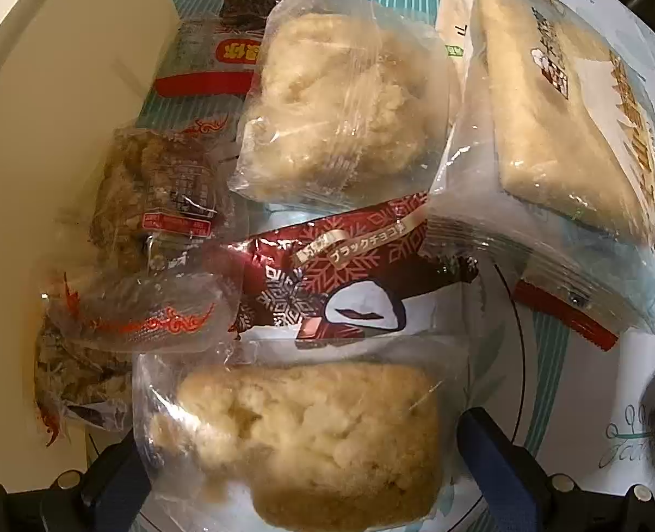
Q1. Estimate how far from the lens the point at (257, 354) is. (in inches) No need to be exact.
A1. 4 in

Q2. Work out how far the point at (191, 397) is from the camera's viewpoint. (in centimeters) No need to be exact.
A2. 8 cm

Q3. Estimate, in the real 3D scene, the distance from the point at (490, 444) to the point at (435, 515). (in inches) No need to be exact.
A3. 2 in

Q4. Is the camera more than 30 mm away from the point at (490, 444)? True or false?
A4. true

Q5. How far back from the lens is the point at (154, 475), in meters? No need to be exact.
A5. 0.08 m

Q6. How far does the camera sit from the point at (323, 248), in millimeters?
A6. 92 mm

